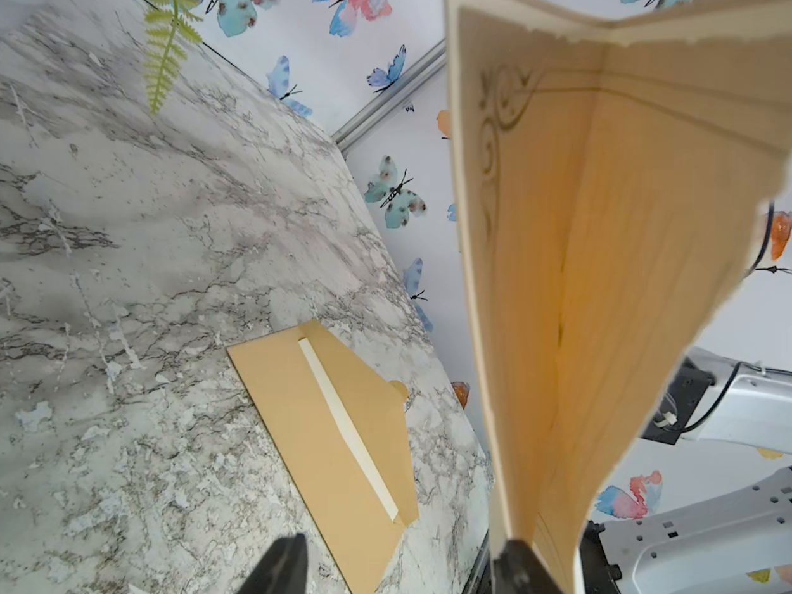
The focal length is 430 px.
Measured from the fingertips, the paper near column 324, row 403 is 322 mm away.
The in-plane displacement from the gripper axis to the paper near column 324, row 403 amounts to 68 mm left and 167 mm down.
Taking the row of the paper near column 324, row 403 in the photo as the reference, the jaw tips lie below it.
